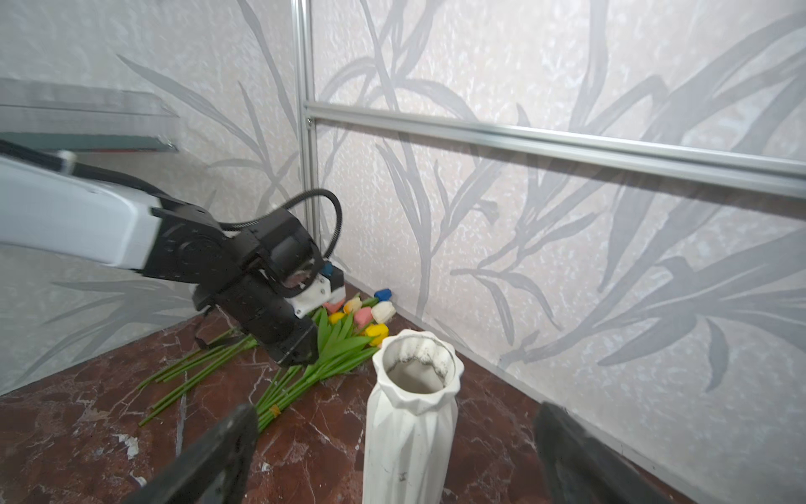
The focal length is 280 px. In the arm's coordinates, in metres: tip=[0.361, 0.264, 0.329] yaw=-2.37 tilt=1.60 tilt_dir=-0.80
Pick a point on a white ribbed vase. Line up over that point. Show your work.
White ribbed vase: at (412, 410)
Where the gripper would land: below the picture
Error right in the picture ≈ 0.025 m
Error up in the picture ≈ 0.079 m
Picture right, in the arm's axes = (cos(yaw), sin(yaw)) = (cos(-2.37), sin(-2.37)) = (-0.717, -0.697)
Picture up, in the arm's axes = (-sin(yaw), cos(yaw)) = (0.697, -0.717)
Move = error right * picture right + error up * picture up = 0.025 * (-0.717, -0.697) + 0.079 * (0.697, -0.717) = (0.037, -0.074) m
Goal = tip + move = (0.361, 0.264) + (0.037, -0.074) = (0.398, 0.190) m
Distance to move = sqrt(0.037^2 + (-0.074)^2) = 0.083 m
Lined up before the move (within 0.02 m)? 0.083 >= 0.02, so no
